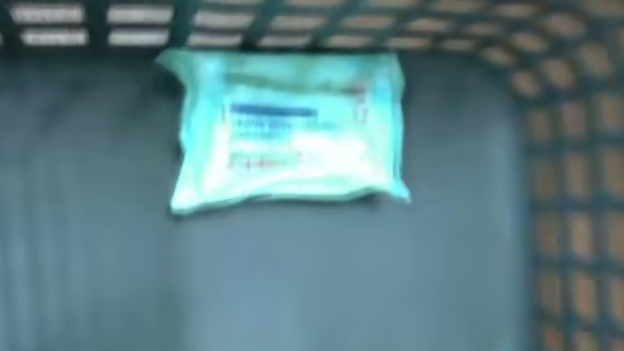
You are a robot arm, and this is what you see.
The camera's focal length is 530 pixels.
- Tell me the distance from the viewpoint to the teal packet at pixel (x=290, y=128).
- 269 mm
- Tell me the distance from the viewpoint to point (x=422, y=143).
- 320 mm
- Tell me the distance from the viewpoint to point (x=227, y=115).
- 259 mm
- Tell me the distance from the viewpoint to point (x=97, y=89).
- 264 mm
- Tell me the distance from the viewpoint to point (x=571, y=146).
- 301 mm
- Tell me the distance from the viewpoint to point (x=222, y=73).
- 263 mm
